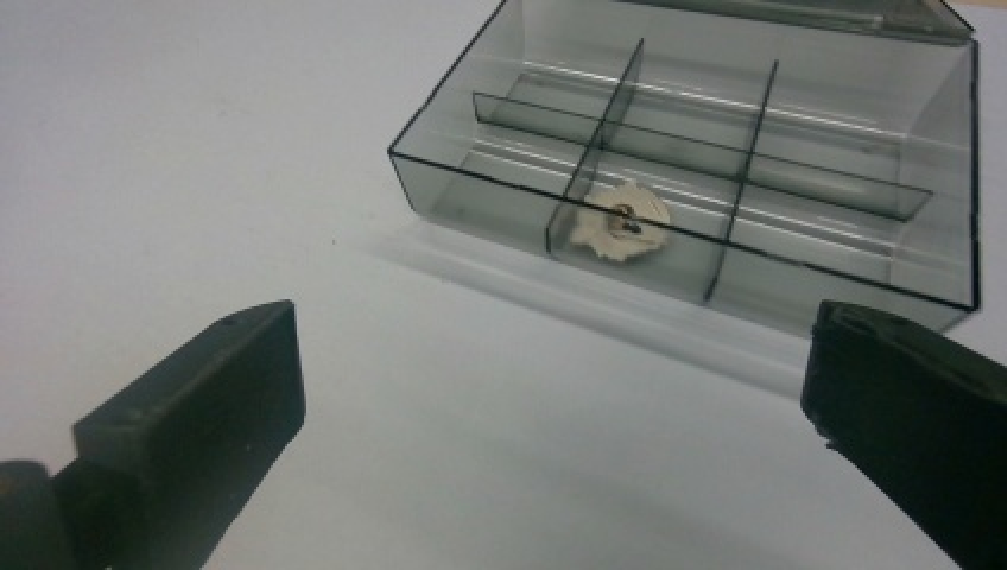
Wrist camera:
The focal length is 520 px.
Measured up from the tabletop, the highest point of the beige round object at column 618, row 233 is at 1.6in.
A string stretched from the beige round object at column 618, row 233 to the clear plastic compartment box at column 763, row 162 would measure 3.7in.
